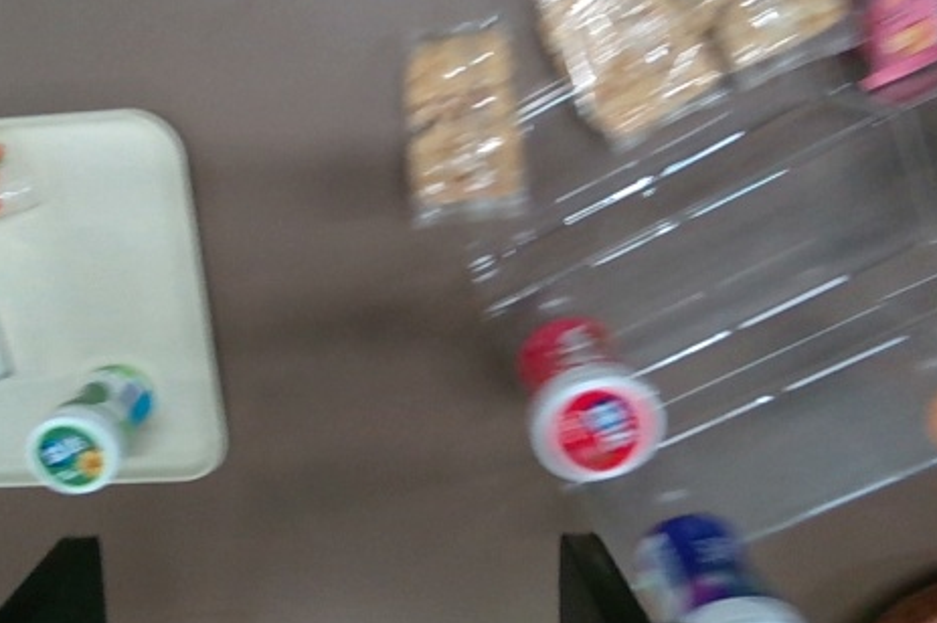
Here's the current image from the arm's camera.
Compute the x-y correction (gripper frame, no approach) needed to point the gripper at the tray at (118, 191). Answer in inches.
It's 6.6 inches to the left and 2.4 inches up in the gripper's frame.
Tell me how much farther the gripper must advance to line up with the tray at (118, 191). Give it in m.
0.363 metres.
